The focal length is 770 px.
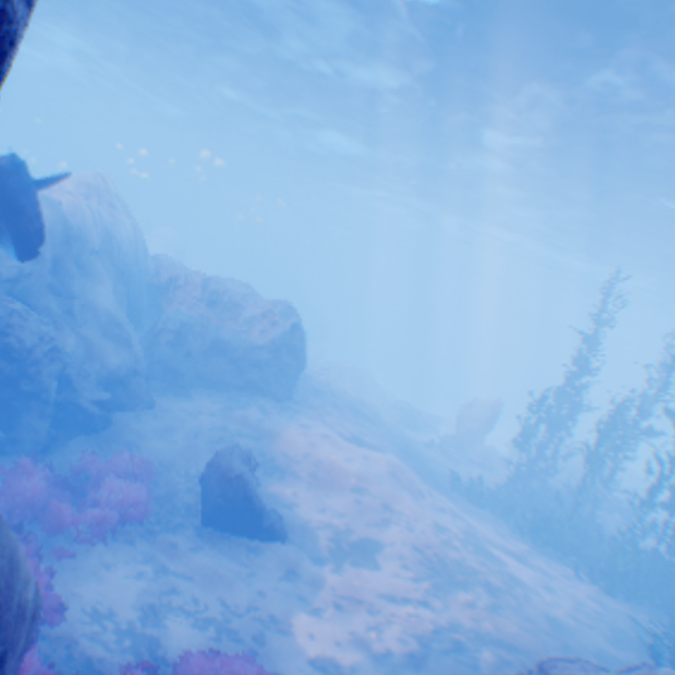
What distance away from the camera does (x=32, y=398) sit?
16.1 metres

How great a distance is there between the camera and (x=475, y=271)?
75778 mm

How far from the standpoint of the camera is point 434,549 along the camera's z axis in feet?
53.1

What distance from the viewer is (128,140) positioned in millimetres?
66830

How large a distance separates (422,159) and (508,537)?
23.9 metres

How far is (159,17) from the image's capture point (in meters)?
30.1

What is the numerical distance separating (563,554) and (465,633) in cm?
782

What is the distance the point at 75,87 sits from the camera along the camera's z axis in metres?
50.4

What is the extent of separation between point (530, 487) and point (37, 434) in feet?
50.7

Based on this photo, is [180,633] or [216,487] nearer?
[180,633]

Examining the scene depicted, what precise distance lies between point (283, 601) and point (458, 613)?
304cm

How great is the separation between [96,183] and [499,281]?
56659 millimetres

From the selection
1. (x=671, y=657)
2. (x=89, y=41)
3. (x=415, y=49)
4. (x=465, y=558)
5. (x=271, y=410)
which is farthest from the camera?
(x=89, y=41)

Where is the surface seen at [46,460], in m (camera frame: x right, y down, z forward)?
(-6.09, 2.57, 15.09)

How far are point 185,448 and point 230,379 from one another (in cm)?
385

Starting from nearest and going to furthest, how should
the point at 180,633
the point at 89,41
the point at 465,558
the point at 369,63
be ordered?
the point at 180,633, the point at 465,558, the point at 369,63, the point at 89,41

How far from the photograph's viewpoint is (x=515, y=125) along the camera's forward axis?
99.4ft

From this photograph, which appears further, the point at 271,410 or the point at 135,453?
the point at 271,410

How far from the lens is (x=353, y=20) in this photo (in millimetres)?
24759

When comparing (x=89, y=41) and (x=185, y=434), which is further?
(x=89, y=41)

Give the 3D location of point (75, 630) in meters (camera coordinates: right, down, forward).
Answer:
(-4.01, 4.46, 11.14)

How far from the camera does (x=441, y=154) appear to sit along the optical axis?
124 feet

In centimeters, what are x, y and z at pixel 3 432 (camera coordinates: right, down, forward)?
(-732, 208, 1565)
